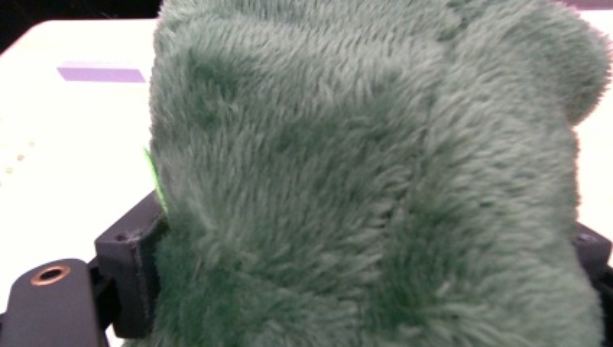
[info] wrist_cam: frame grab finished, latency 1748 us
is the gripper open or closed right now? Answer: open, with the jaws apart
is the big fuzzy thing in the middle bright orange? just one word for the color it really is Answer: green
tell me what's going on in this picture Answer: a fuzzy dark green plush item fills most of the view, right up close to the camera. black gripper parts show at the left and right edges, and behind it is a pale surface with a purple strip near the upper left.
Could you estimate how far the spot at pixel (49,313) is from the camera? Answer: 59 millimeters
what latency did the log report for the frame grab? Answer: 1748 us
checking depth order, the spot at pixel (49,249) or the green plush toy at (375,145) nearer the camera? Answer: The green plush toy at (375,145)
